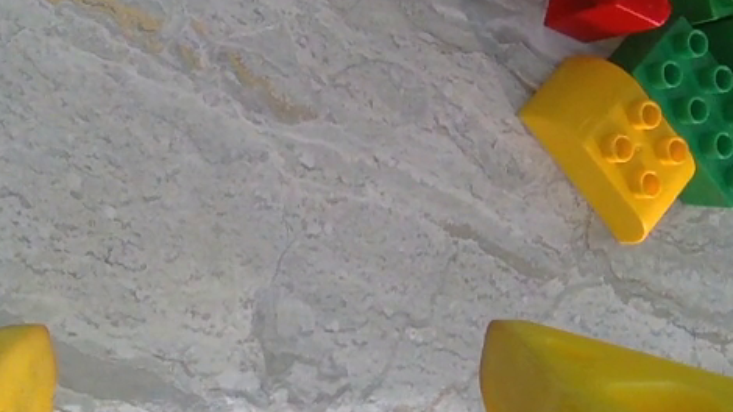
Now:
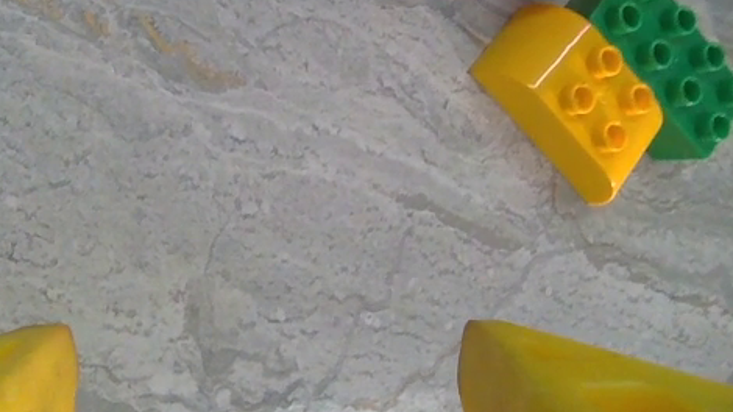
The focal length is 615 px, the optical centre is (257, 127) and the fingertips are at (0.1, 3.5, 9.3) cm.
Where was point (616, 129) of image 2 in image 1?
[651, 178]
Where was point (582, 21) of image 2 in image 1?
[625, 75]
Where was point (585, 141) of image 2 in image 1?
[621, 186]
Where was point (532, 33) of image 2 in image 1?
[578, 83]
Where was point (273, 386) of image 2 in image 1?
[325, 388]
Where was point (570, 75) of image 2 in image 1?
[611, 125]
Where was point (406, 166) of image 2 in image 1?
[454, 198]
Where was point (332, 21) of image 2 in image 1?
[397, 63]
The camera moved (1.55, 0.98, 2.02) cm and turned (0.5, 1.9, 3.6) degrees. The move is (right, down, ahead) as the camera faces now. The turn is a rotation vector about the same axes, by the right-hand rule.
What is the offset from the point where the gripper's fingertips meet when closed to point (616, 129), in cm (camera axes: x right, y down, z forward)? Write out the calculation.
Same point in image 1: (651, 178)
Lens distortion: small
Corrected for the turn = (651, 178) rotated by (-0.5, -1.9, -3.6) degrees = (626, 159)
Disparity in y = 159 − 129 = 30 px
Pixels from centre = 159 − 127 = 32 px
Depth = (focal length × move down − pixels from centre × move ahead) ÷ disparity = (615 × 0.98 − 32 × 2.02) ÷ 30 = (602.7 − 64.64) ÷ 30 = 538.06 ÷ 30 = 17.9 cm
Right of the camera ≈ 10.6 cm
Down from the camera ≈ 0.1 cm
From the fingertips = (right, down, depth) − fingertips = (10.6, 0.1, 17.9) − (0.1, 3.5, 9.3) = (10.5, -3.4, 8.6) cm
If I closed now, would that point be between the fingertips? no
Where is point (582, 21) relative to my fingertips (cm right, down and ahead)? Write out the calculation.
Same point in image 1: (625, 75)
Lens distortion: small
Corrected for the turn = (625, 75) rotated by (-0.5, -1.9, -3.6) degrees = (594, 59)
Disparity in y = 59 − 21 = 38 px
Pixels from centre = 59 − 127 = -68 px
Depth = (focal length × move down − pixels from centre × move ahead) ÷ disparity = (615 × 0.98 − (-68) × 2.02) ÷ 38 = (602.7 − (-137.36)) ÷ 38 = 740.06 ÷ 38 = 19.5 cm
Right of the camera = (x − centre x) × depth ÷ focal length = (582 − 257) × 19.5 ÷ 615 = 10.3 cm
Down from the camera = (y − centre y) × depth ÷ focal length = (21 − 127) × 19.5 ÷ 615 = -3.4 cm
From the fingertips = (right, down, depth) − fingertips = (10.3, -3.4, 19.5) − (0.1, 3.5, 9.3) = (10.2, -6.9, 10.2) cm
If I closed now, would that point be between the fingertips? no
